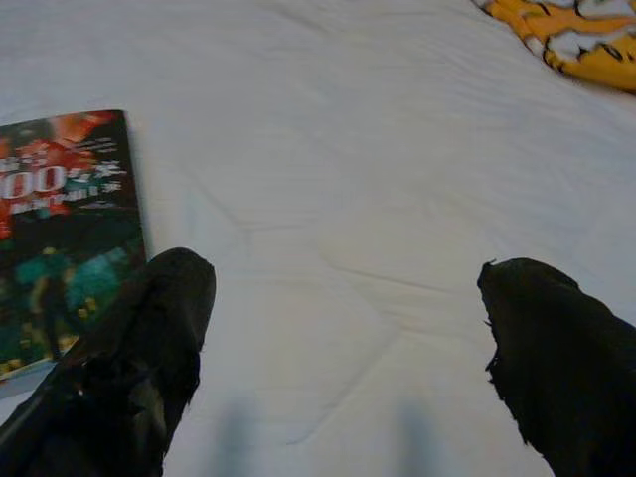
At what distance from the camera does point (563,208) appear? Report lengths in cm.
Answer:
The camera is 32.5 centimetres from point (563,208).
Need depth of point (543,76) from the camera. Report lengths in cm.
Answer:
Close to 46.4 centimetres.
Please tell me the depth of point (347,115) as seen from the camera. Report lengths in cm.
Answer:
Roughly 38.3 centimetres from the viewpoint.
